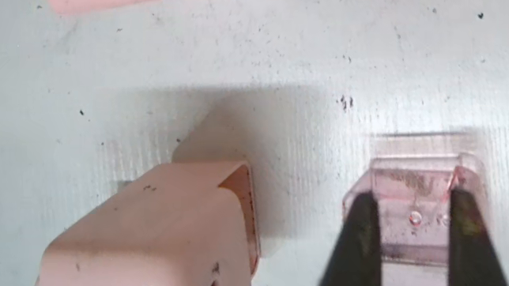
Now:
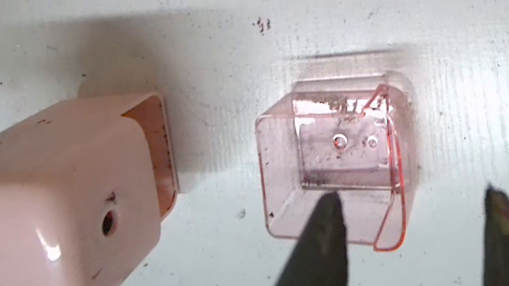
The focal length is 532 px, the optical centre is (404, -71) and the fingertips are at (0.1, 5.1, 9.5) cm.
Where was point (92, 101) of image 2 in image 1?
[188, 168]
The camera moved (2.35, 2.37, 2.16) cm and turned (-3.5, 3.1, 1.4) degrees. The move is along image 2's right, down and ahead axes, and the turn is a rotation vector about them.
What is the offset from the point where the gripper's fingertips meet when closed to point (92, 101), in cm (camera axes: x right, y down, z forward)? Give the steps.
Match in image 1: (188, 168)
Lens distortion: small
With the camera's turn undone = (188, 168) rotated by (3.5, -3.1, -1.4) degrees = (165, 140)
Shift in x = 165 - 92 = 73 px
Pixels from centre = 165 - 404 = -239 px
Depth = (focal length * move right - pixels from centre * move ahead) / shift = (532 * 2.35 - (-239) * 2.16) / 73 = (1250.2 - (-516.24)) / 73 = 1766.44 / 73 = 24.2 cm
Right of the camera ≈ -14.2 cm
Down from the camera ≈ 7.3 cm
From the fingertips = (right, down, depth) - fingertips = (-14.2, 7.3, 24.2) - (0.1, 5.1, 9.5) = (-14.3, 2.2, 14.7) cm
Would closing now pinch that exact spot? no
